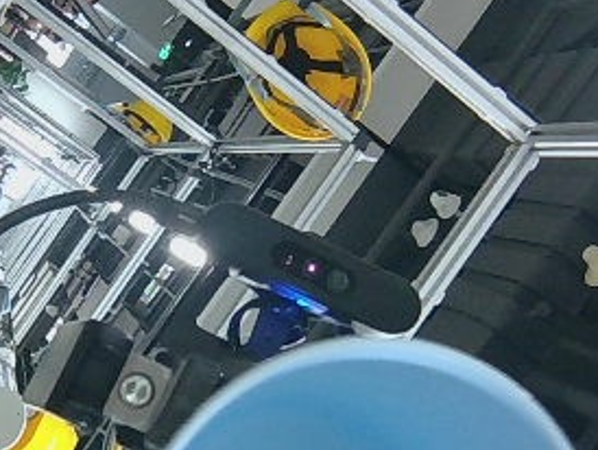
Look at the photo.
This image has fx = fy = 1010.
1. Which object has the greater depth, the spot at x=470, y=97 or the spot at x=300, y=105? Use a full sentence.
Measured from the camera, the farther of the spot at x=470, y=97 and the spot at x=300, y=105 is the spot at x=300, y=105.
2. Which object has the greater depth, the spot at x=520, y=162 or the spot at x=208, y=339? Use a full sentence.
Measured from the camera, the farther of the spot at x=520, y=162 and the spot at x=208, y=339 is the spot at x=520, y=162.
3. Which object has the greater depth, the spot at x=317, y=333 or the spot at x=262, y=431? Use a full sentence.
Measured from the camera, the farther of the spot at x=317, y=333 and the spot at x=262, y=431 is the spot at x=317, y=333.
